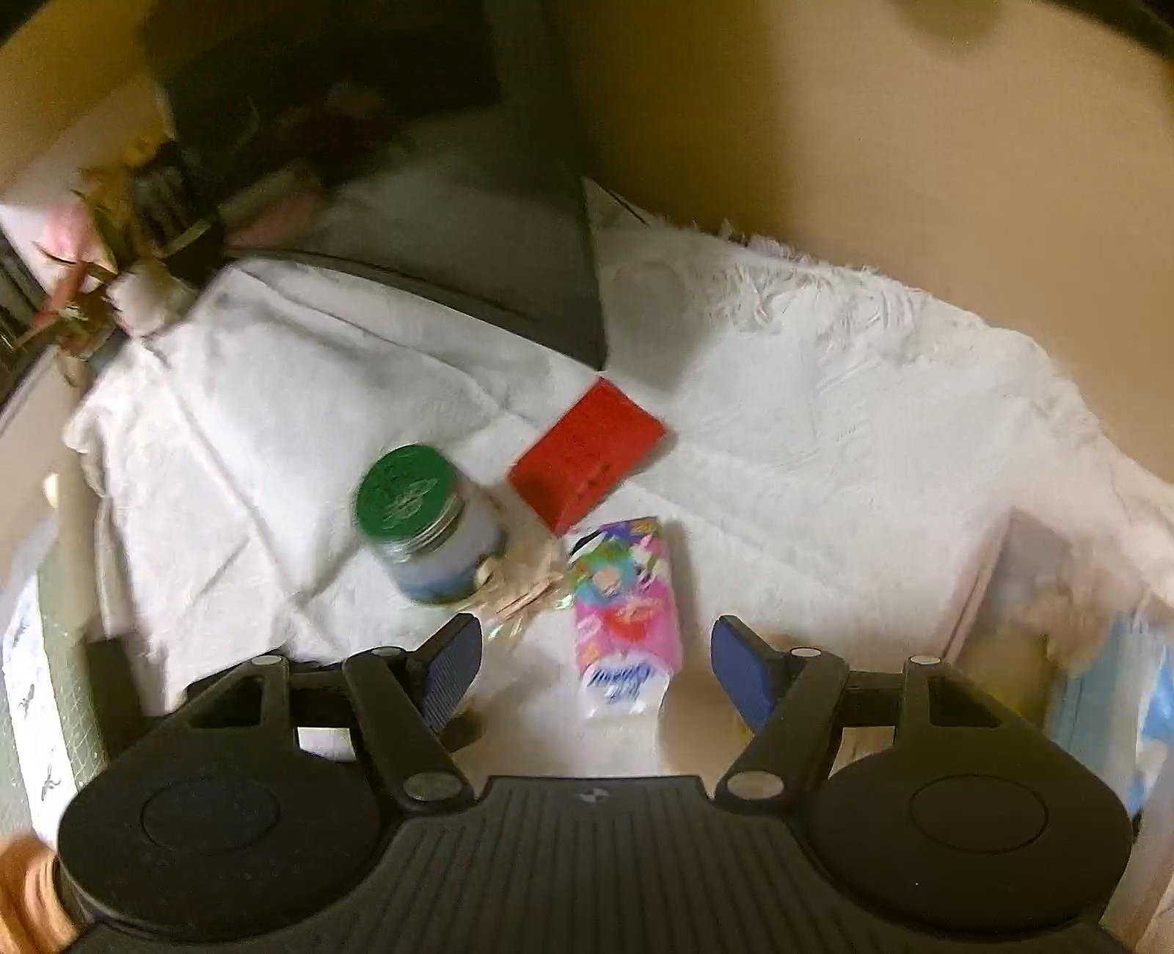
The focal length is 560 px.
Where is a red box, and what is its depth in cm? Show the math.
Pixel: (588, 456)
Edge pixels: (533, 509), (636, 405)
Apparent span = sqrt((636 - 533)^2 + (509 - 405)^2) = 146 px
True span: about 9.7 cm
Distance = focal length * true span / apparent span = 560 * 9.7 / 146 = 37.2 cm
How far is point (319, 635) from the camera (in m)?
0.33
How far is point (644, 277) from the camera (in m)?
0.34
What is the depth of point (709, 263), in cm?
31.7
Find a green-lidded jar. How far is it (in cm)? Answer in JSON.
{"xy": [426, 529], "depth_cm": 27.5}
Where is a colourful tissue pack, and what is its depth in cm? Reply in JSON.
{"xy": [624, 610], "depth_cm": 28.1}
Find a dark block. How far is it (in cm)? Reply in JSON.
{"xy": [478, 221], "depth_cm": 28.8}
